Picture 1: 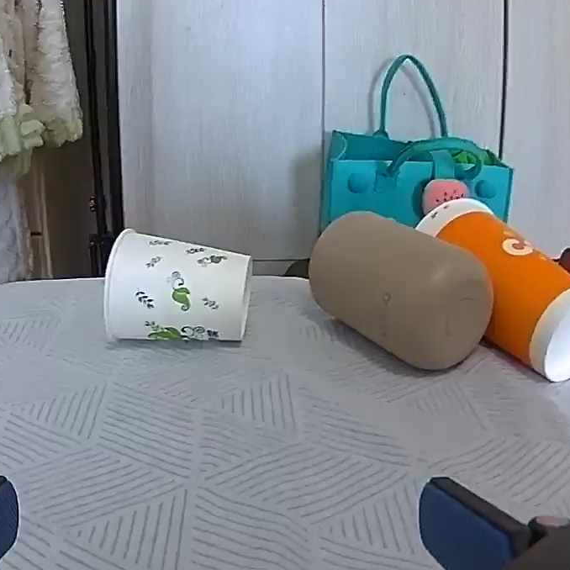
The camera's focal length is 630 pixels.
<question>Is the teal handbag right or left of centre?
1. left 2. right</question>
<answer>2. right</answer>
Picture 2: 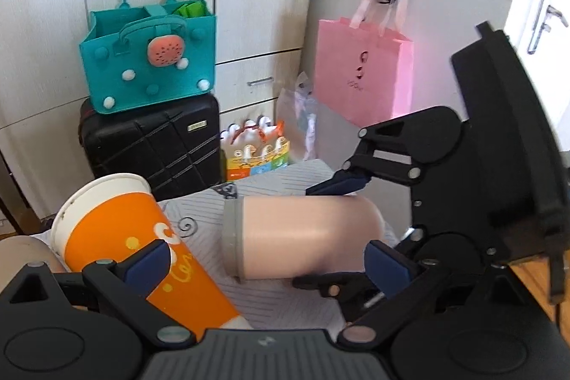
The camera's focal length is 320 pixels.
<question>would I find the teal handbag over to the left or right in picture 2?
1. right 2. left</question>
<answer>2. left</answer>
